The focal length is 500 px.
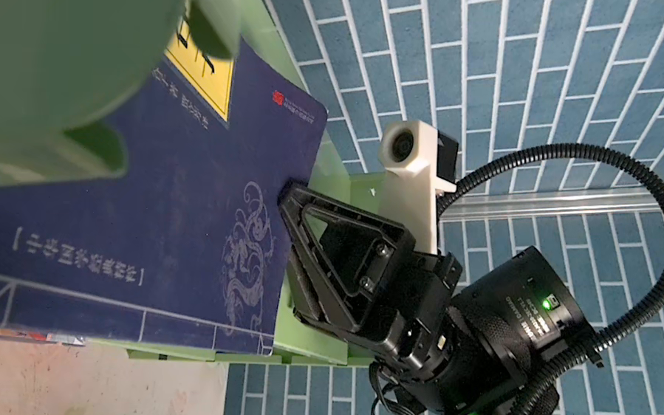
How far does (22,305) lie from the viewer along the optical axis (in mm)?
111

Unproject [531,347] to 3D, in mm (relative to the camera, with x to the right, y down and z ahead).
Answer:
(117, 77, 306)

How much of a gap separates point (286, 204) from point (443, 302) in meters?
0.094

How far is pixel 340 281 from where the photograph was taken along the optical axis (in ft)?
0.835

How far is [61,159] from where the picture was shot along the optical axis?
0.194 feet

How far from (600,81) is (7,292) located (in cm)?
67.5

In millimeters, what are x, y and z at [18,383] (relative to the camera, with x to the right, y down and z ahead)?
(-288, 149, 453)

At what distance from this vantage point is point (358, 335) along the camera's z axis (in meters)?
0.255

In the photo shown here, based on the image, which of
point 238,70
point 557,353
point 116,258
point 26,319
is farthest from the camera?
point 557,353

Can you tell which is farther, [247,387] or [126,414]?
[247,387]

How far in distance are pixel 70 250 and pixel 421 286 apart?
17.8cm

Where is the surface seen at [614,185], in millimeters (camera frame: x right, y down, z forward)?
(480, -36, 873)

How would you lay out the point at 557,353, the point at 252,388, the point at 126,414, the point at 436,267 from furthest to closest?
the point at 252,388, the point at 126,414, the point at 557,353, the point at 436,267

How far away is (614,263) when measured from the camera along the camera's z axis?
2.826ft

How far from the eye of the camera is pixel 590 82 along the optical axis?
0.625m

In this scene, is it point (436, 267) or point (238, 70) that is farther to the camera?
point (436, 267)

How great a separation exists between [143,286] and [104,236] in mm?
22

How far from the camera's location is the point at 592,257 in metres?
0.874

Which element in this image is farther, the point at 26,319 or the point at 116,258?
the point at 116,258

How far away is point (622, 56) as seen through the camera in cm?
58.2

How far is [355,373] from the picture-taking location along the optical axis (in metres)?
0.893

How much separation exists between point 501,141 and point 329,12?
35.6 centimetres
